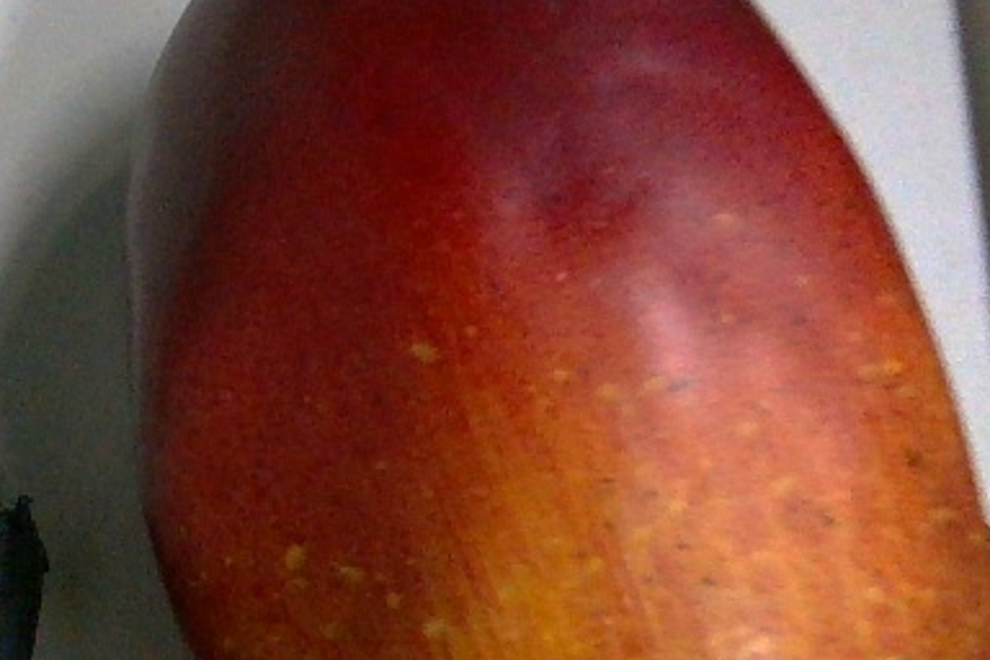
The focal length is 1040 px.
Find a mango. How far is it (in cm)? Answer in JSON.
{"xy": [571, 393], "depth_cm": 5.9}
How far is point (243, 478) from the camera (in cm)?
6.6
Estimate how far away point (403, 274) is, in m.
0.062
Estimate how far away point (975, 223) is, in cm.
12.3
